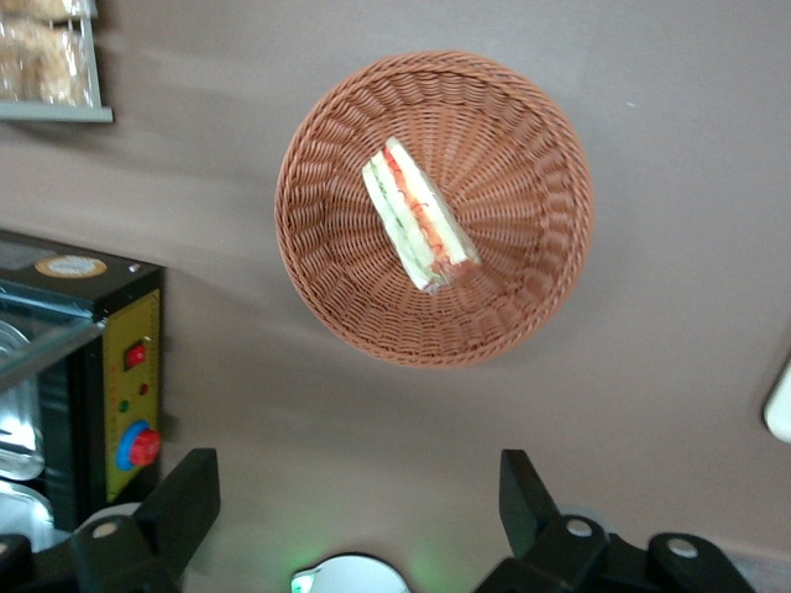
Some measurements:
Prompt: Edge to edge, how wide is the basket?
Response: 29.0 centimeters

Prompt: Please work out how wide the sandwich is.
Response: I'd put it at 5.4 centimeters.

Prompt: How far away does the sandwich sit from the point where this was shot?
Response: Estimated at 39.9 centimeters.

